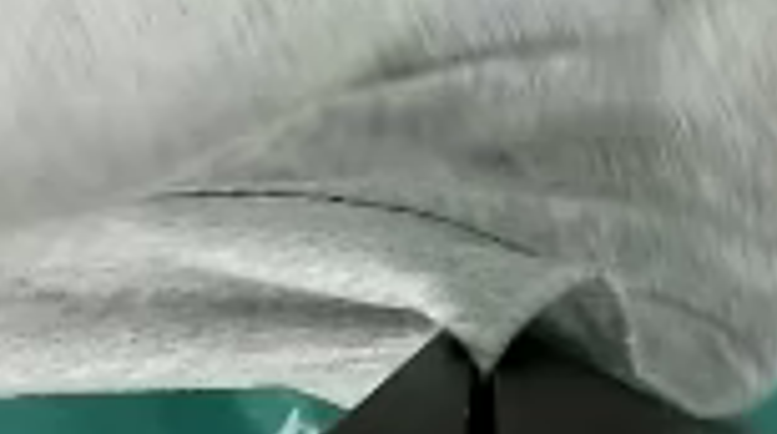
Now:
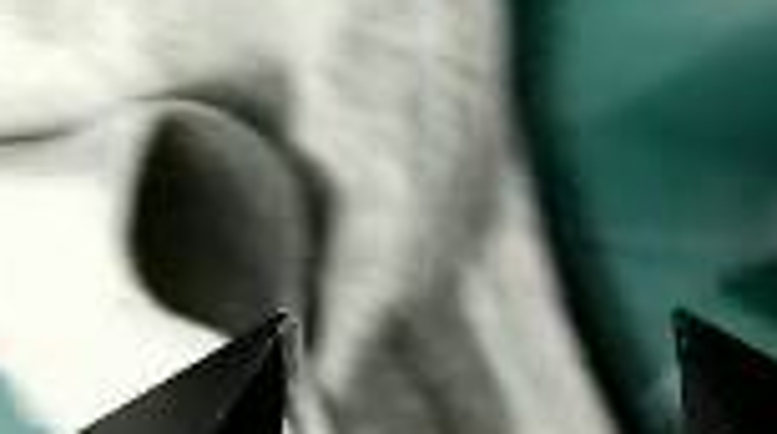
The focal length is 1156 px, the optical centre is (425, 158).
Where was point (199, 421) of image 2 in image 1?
on the gripper
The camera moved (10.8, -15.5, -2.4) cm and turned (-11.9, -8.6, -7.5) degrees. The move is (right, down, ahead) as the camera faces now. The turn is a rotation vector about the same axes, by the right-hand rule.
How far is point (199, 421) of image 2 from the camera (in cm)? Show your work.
In image 1: it moves with the camera, so can't triangulate
Depth ≈ 12.9 cm
